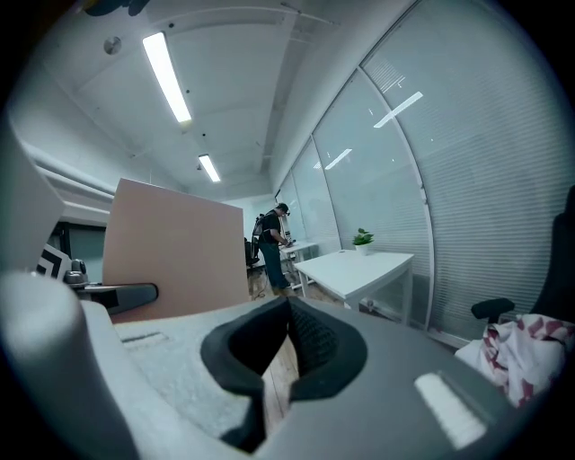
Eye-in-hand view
Need to know if the spot at (x=372, y=287) is further from the camera than the spot at (x=176, y=169).
No

Which one is closer up, the spot at (x=253, y=156) or the spot at (x=363, y=195)? Reply in plain English.
For the spot at (x=253, y=156) versus the spot at (x=363, y=195), closer to the camera is the spot at (x=363, y=195).

Which object, the spot at (x=198, y=187) or the spot at (x=308, y=172), has more distance to the camera? Reply in plain English.
Of the pair the spot at (x=198, y=187) and the spot at (x=308, y=172), the one farther out is the spot at (x=198, y=187).

Find the distance between the spot at (x=314, y=202) and the camera. Reply in plain English.
The spot at (x=314, y=202) appears at a camera distance of 2.27 m.

Could you tell me how far apart the spot at (x=308, y=172) and the spot at (x=198, y=187) really are? Reply in plain English.
Going straight from the spot at (x=308, y=172) to the spot at (x=198, y=187) covers 4.39 m.

If you measured straight from the spot at (x=176, y=169) to the spot at (x=253, y=156) with a ruler, what would you get? Reply in plain English.
Measured in 3D, the distance from the spot at (x=176, y=169) to the spot at (x=253, y=156) is 2.37 m.

Find the real distance, not the image one, between the spot at (x=363, y=195) and the spot at (x=314, y=202). Reply in plain English.
The distance of the spot at (x=363, y=195) from the spot at (x=314, y=202) is about 1.08 m.

